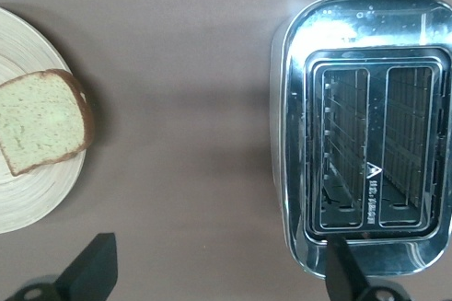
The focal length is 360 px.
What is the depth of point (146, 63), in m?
0.464
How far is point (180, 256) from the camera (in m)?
0.517
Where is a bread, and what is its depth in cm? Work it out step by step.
Location: (38, 113)
Endpoints: (23, 75), (53, 162)
Span in pixels = √((53 − 23)² + (162 − 75)²) = 92 px
Physical span ≈ 11.1 cm
Depth = focal length × physical span ÷ span in pixels = 360 × 11.1 ÷ 92 = 43.4 cm
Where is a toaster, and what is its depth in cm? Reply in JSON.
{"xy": [369, 67], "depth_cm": 28.4}
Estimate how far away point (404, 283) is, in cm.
52.8
